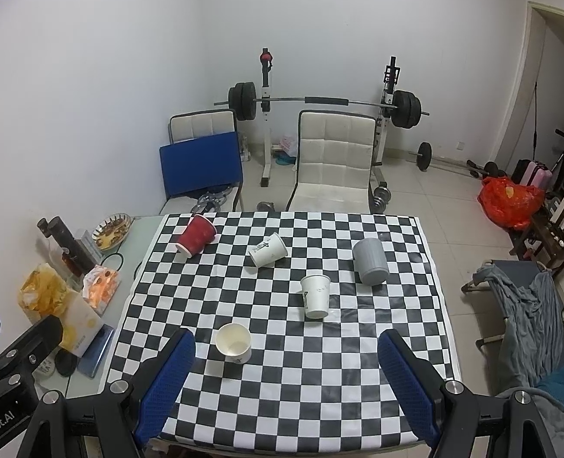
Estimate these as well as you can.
Query: From the viewpoint of this shot, is the checkered tablecloth at column 352, row 399 under 200 mm away? Return a boolean.
Result: false
Query: Need the closer of the surface at column 292, row 94 and the red cup to the camera.
Result: I'd say the red cup.
Query: Find a grey cup. Give the pixel, then the depth in mm.
Result: column 370, row 262, 638 mm
Query: Where in the image do you see the barbell rack, and how far from the camera (in mm)?
Result: column 326, row 100, 1885 mm
